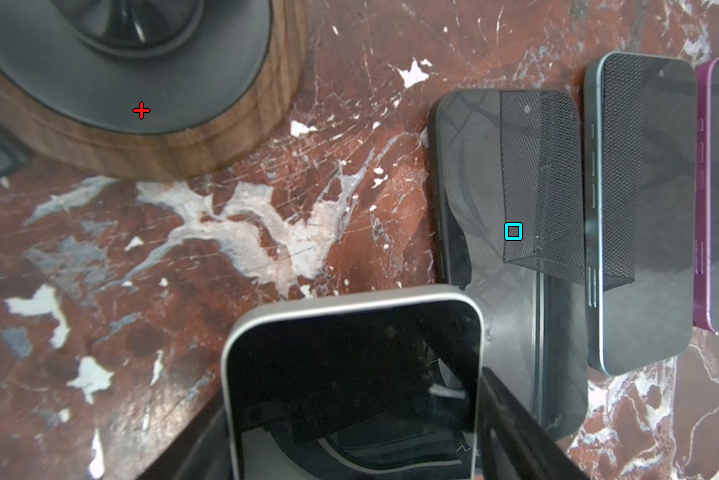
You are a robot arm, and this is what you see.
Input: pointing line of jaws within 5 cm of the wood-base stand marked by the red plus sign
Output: nope
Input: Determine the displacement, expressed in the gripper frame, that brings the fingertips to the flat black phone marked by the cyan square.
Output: right 6.3 cm / up 2.9 cm / forward 4.5 cm
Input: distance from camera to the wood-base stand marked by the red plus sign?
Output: 8.0 cm
